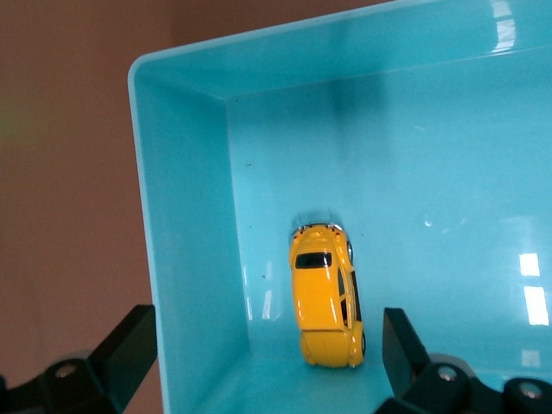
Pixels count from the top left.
Length of the yellow beetle car seen at [321, 254]? A rough figure will do. Tell me briefly.
10 centimetres end to end.
Tell me how wide the yellow beetle car seen at [321, 254] is. A rough figure will do. Tell me briefly.
Roughly 5 centimetres.
